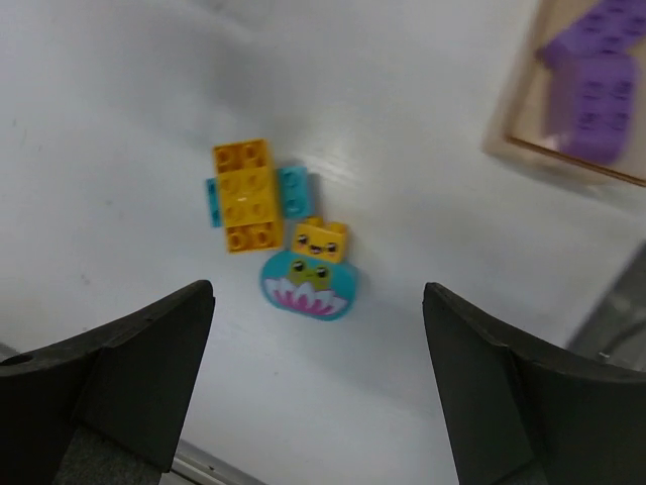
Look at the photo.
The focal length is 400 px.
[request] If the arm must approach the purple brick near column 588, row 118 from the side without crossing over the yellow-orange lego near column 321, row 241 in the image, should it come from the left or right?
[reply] right
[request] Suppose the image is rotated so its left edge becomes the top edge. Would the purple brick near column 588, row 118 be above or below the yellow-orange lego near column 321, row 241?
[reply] below
